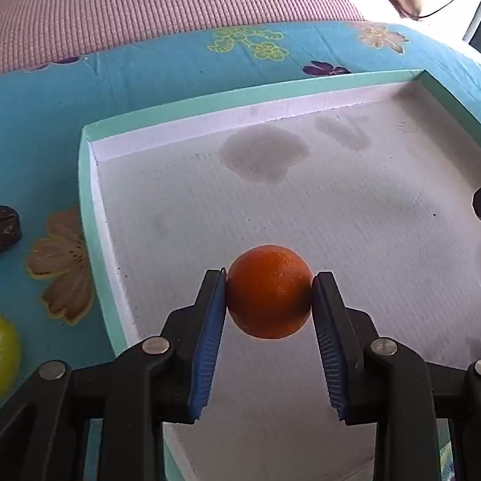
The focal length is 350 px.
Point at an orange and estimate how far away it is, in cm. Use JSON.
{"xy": [270, 281], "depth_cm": 10.9}
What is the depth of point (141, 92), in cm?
25.4
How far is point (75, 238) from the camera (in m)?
0.178
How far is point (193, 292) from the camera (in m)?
0.168
